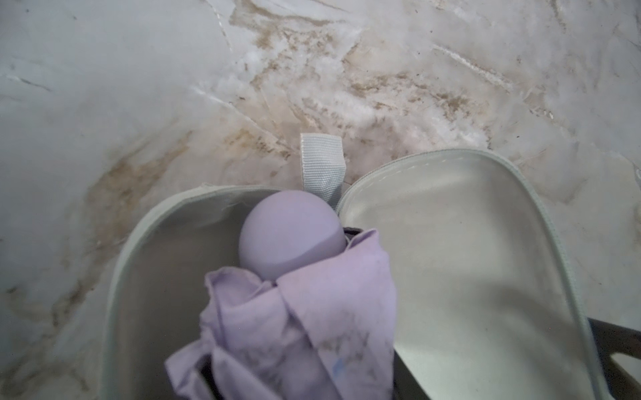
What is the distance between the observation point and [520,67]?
0.173 m

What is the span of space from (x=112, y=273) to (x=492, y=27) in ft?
0.935

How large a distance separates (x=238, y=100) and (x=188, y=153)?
38 millimetres

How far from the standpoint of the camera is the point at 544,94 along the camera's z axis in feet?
0.574

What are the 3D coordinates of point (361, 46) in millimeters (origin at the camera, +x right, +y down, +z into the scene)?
(29, -98, 144)

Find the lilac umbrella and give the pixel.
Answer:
[302,312]

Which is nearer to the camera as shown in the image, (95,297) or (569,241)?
(95,297)

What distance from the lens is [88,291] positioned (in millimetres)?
99

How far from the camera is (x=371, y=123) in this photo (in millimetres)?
139

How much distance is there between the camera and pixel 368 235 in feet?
0.273

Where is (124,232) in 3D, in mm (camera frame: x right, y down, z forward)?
(-89, 11, 104)

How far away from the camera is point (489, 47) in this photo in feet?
0.554

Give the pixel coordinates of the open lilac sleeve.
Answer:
[347, 300]

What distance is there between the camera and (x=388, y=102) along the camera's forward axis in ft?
0.472

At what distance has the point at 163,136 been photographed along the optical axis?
11.3 centimetres

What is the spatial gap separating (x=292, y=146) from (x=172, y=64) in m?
0.074
